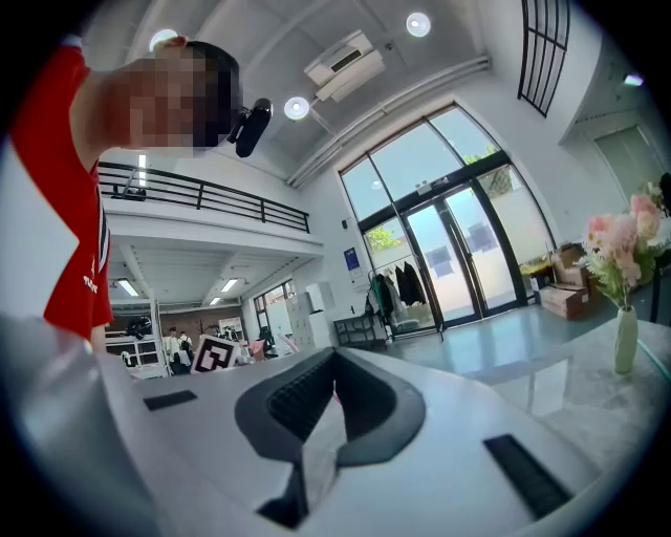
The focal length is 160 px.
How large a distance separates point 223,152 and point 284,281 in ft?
13.44

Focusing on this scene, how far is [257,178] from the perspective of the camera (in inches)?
136.68

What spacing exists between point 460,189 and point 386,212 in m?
1.58

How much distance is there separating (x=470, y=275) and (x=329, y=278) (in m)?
2.89

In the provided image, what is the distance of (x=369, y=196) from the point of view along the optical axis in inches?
137.61

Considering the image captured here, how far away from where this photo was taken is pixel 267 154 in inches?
146.34

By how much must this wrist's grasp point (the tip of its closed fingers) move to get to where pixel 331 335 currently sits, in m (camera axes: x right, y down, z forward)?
(-0.129, 1.387, 3.131)

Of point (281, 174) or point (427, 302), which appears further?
point (281, 174)

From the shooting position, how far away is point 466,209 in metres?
2.36

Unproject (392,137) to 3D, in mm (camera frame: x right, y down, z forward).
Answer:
(1337, -3203, 3110)

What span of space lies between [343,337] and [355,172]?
13.295 feet

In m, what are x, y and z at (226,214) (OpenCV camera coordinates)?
(-2.120, -1.027, 2.561)

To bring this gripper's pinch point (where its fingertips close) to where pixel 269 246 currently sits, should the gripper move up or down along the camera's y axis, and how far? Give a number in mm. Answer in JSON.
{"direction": "up", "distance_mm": 455}

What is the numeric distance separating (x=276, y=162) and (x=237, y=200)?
6.461 ft

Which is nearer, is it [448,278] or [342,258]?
[448,278]

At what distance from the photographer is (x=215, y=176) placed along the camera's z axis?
264.2 centimetres

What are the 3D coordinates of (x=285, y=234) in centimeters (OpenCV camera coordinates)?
(-108.7, -70.2, 313.7)

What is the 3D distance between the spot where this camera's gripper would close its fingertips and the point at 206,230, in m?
2.88

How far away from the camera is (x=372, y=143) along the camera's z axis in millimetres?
3255

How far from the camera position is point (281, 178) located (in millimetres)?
4078

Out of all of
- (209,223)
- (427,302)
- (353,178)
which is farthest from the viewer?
(353,178)

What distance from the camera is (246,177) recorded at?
10.647ft

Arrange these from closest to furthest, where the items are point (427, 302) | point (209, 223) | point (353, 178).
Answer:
1. point (209, 223)
2. point (427, 302)
3. point (353, 178)

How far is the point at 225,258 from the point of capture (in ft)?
9.60

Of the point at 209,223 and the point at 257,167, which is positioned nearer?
the point at 209,223

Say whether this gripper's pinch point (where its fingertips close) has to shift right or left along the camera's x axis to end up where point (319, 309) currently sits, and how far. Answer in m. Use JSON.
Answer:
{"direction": "left", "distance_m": 0.426}

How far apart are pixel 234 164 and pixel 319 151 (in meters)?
2.17
